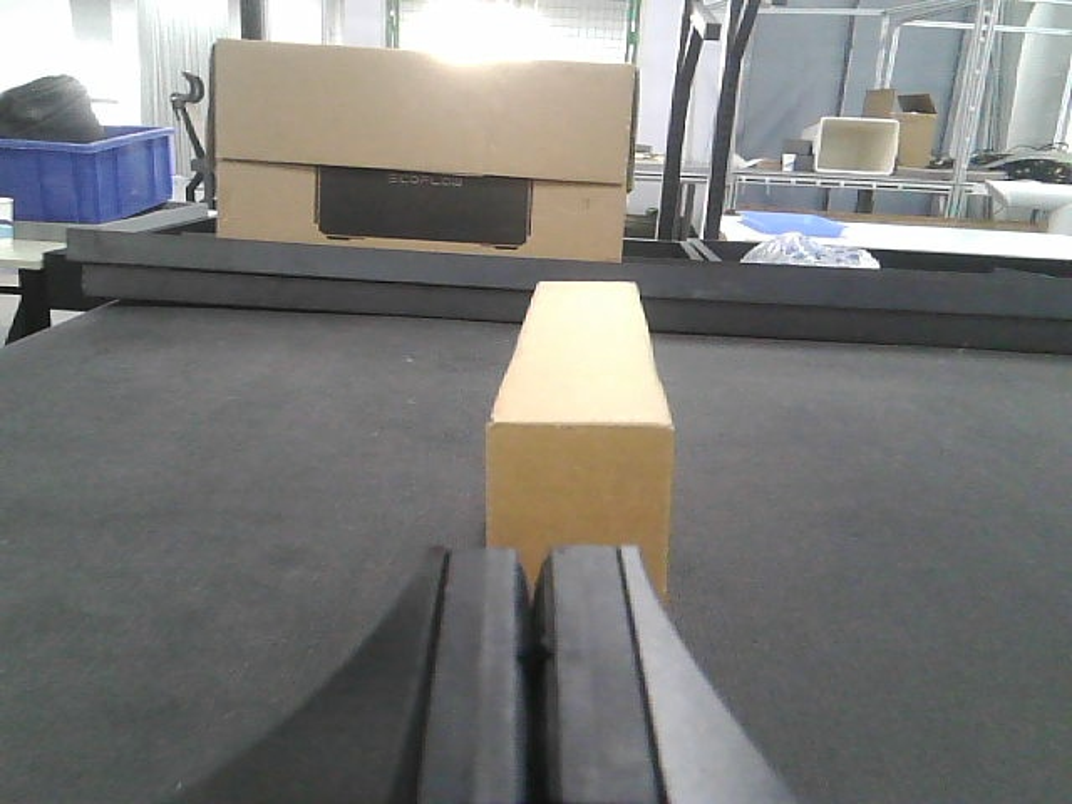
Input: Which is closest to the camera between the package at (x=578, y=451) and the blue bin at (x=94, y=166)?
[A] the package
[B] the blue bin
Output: [A] the package
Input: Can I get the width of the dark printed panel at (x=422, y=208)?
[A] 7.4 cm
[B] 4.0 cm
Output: [A] 7.4 cm
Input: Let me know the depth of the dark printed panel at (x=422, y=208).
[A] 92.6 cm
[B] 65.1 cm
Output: [A] 92.6 cm
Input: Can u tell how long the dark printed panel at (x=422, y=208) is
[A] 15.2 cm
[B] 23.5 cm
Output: [B] 23.5 cm
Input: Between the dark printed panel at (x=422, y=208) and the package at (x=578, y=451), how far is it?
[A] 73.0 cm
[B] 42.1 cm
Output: [A] 73.0 cm
